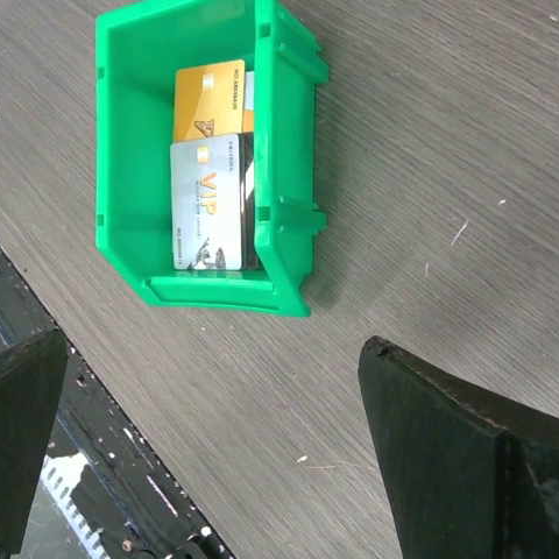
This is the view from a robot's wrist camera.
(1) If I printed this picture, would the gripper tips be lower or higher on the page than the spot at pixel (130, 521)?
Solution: higher
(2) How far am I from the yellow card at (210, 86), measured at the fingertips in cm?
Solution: 23.1
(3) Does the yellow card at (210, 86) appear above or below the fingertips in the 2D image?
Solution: above
